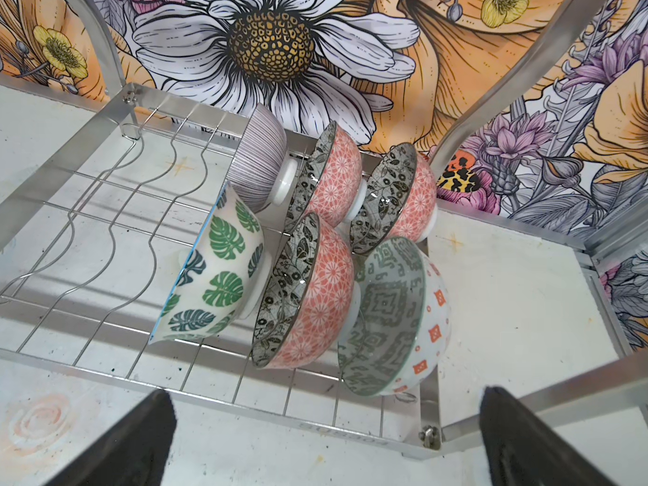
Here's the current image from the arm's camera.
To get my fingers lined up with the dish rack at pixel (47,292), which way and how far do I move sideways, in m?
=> Left 0.250 meters.
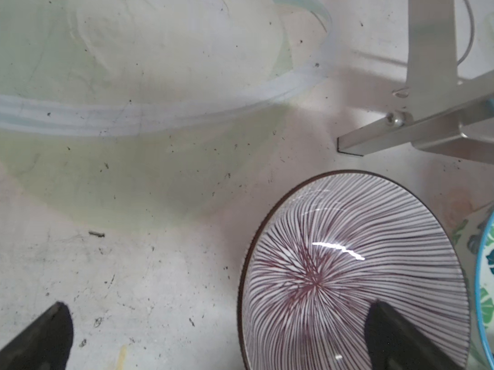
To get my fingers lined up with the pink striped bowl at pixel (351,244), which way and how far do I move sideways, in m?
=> Right 0.078 meters.
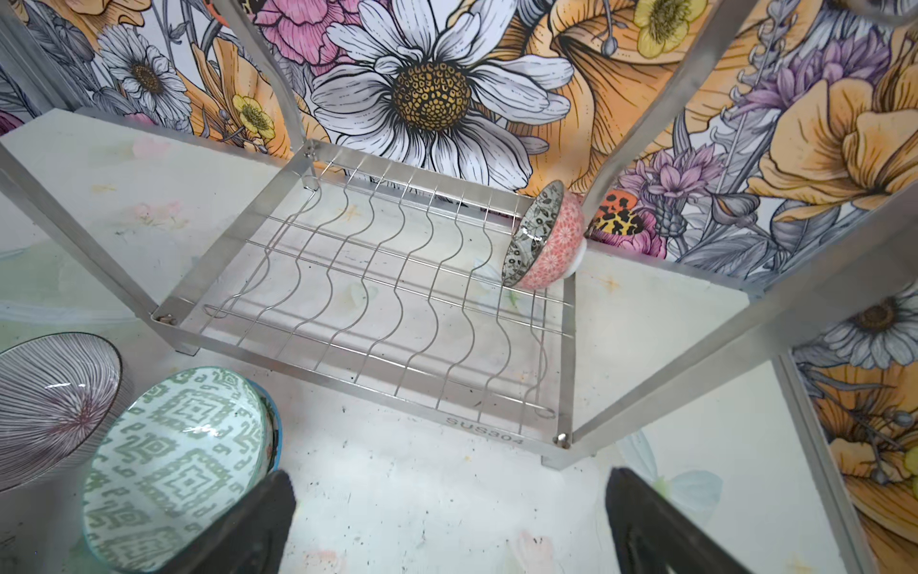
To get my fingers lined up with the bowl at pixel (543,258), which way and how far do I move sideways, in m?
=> Right 0.092 meters.
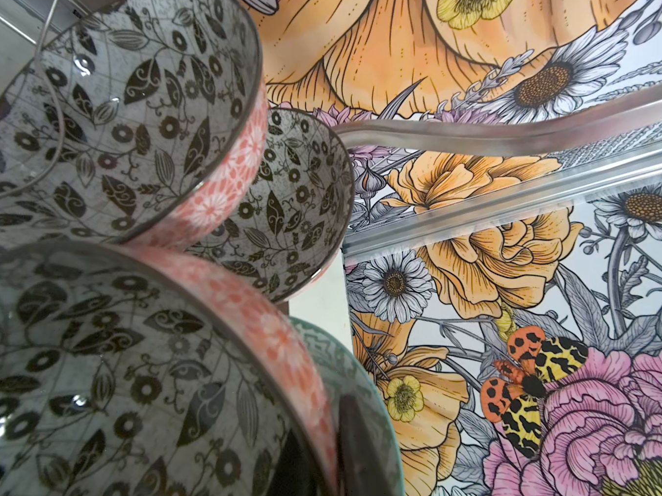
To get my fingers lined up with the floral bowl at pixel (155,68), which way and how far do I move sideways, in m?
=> Left 0.083 meters.
